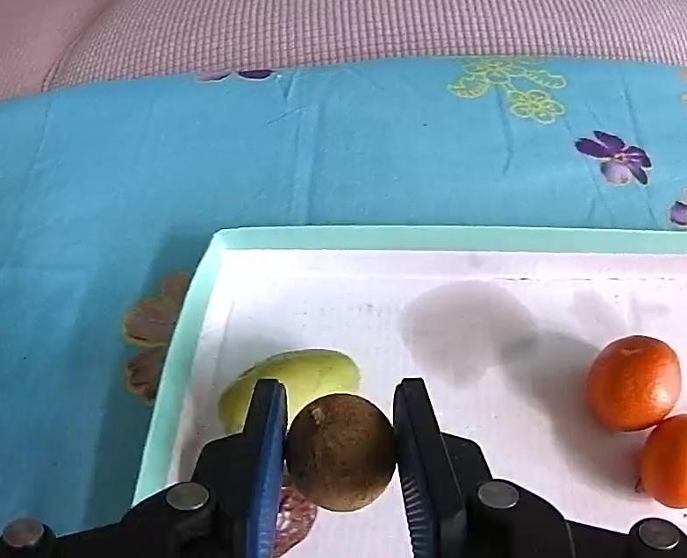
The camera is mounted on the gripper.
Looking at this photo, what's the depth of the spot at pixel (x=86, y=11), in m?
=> 0.547 m.
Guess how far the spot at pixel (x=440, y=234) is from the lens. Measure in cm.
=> 22.3 cm.
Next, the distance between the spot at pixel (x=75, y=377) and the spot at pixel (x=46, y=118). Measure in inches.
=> 8.9 in.
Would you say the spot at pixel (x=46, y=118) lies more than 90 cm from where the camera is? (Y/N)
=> N.
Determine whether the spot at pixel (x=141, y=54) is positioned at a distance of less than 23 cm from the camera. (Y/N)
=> N.
